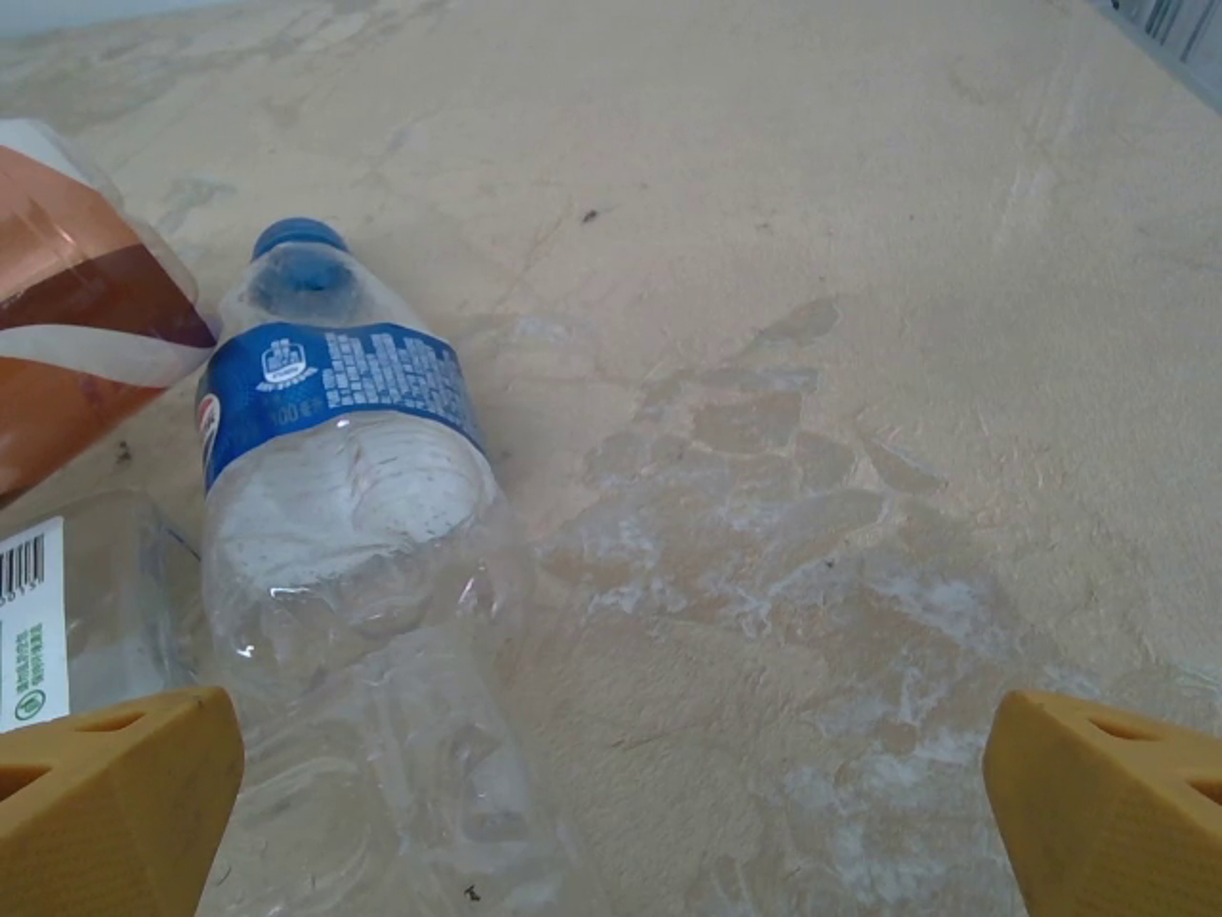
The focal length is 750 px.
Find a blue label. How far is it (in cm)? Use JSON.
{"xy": [277, 381], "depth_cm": 15.9}
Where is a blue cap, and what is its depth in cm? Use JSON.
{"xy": [298, 228], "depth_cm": 22.4}
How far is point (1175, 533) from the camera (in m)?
0.166
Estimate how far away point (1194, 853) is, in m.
0.062
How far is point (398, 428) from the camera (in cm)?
15.4
